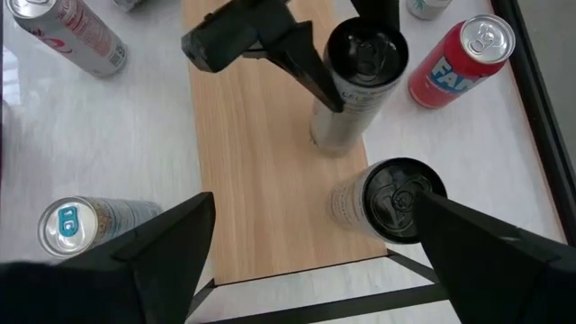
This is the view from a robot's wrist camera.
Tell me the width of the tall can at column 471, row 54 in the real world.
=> around 62 mm
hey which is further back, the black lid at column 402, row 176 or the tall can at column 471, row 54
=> the tall can
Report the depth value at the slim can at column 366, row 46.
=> around 200 mm
